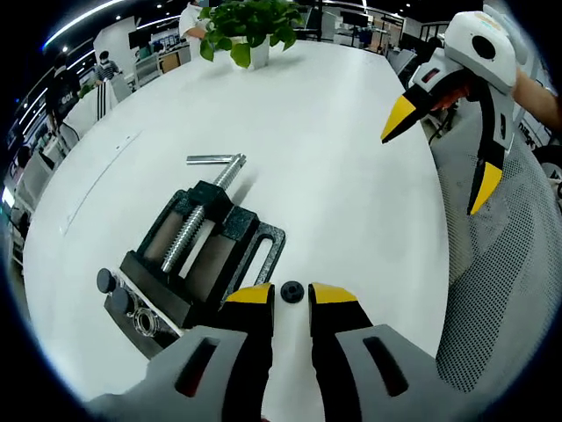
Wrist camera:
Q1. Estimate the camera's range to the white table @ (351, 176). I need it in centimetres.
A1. About 21.2 cm.

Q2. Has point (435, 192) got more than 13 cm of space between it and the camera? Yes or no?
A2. Yes.

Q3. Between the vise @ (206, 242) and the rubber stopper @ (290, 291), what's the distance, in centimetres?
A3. Just about 7.6 cm.

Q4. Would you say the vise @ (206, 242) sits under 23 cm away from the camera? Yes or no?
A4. Yes.

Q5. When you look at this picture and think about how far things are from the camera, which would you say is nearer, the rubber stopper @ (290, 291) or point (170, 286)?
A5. Point (170, 286) is closer to the camera.

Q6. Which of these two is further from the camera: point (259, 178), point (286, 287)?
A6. Point (259, 178), by depth.

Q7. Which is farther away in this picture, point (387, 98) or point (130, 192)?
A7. Point (387, 98) lies farther out.

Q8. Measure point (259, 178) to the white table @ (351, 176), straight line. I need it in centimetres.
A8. It's about 10.9 cm.

